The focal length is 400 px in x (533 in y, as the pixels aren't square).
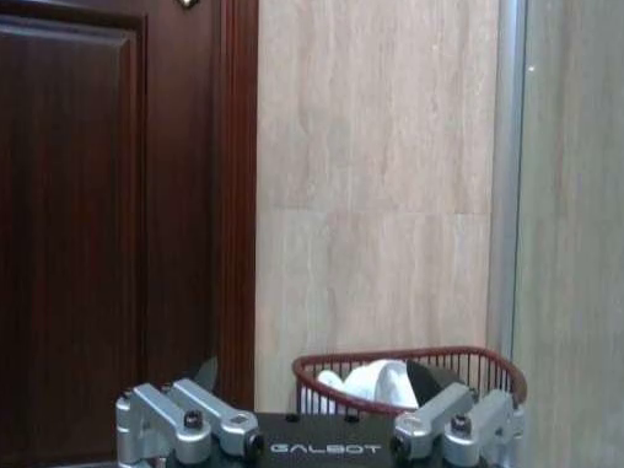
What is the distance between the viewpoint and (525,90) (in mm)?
817

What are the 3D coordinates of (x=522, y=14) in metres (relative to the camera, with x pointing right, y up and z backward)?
(0.417, 0.327, -0.809)

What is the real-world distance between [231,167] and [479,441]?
0.584m

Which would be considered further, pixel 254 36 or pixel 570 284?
pixel 570 284

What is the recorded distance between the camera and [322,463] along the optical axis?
12.7 cm

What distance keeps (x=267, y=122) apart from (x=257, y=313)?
25.2cm

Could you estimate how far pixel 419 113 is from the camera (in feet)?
2.577

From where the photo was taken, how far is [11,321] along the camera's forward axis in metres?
0.686

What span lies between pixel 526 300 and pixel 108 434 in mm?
868

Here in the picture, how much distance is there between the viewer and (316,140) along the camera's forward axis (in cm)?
72.6

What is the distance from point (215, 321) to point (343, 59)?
1.377 feet

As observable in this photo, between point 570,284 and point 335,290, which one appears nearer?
point 335,290

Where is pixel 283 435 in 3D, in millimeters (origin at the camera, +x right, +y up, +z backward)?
(-10, -52, -139)

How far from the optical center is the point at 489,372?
0.782 metres

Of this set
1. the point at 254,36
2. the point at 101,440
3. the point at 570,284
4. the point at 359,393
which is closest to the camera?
the point at 359,393

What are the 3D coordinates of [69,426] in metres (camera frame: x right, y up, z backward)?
(-0.450, -0.268, -0.722)

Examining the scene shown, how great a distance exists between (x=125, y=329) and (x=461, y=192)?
2.246ft

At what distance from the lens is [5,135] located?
668 millimetres

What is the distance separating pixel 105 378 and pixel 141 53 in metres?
0.461

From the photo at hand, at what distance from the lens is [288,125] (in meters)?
0.711

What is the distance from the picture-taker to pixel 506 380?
734 mm

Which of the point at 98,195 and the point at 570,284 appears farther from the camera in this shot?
the point at 570,284

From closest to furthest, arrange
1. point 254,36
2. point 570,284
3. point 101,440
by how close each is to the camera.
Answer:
1. point 254,36
2. point 101,440
3. point 570,284
